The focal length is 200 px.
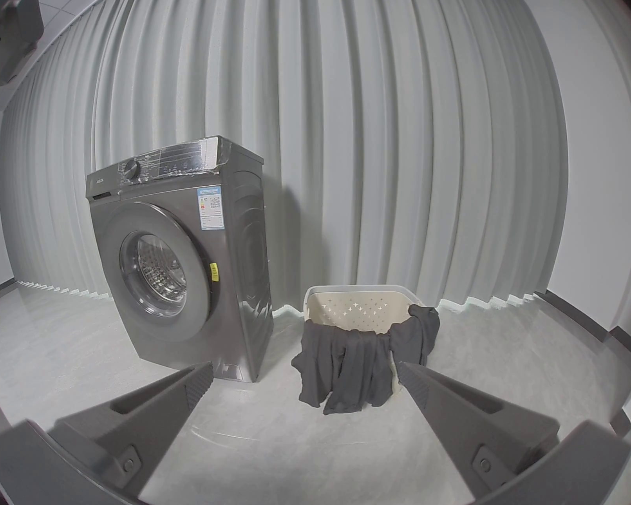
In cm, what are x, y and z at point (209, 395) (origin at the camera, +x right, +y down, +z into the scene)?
(-39.2, 53.2, 59.7)

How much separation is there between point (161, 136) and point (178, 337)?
1061 millimetres

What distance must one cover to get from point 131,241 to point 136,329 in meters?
0.39

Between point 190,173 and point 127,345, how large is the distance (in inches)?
39.86

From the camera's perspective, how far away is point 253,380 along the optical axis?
0.66 meters

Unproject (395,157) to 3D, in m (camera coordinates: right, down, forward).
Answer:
(0.407, -0.483, 0.953)

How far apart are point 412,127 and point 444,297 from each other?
1.04m

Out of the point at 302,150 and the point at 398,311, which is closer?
the point at 398,311

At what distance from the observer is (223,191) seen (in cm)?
47.0

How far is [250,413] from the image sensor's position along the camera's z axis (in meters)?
0.55

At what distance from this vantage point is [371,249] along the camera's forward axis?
107.5 cm

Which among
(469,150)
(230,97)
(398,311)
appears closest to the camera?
(398,311)

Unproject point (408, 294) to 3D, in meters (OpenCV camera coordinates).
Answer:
(0.336, 0.148, 0.694)

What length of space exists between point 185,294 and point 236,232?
25.5cm

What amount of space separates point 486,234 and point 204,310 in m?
1.55

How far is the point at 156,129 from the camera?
2.753ft

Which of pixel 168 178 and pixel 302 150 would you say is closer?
pixel 168 178

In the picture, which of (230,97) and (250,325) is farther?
(230,97)

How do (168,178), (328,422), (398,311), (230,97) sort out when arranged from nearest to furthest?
(168,178)
(328,422)
(398,311)
(230,97)

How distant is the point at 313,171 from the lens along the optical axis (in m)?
0.97

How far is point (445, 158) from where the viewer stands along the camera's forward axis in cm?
93.8

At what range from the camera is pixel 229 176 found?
49.0cm

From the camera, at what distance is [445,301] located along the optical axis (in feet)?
4.01
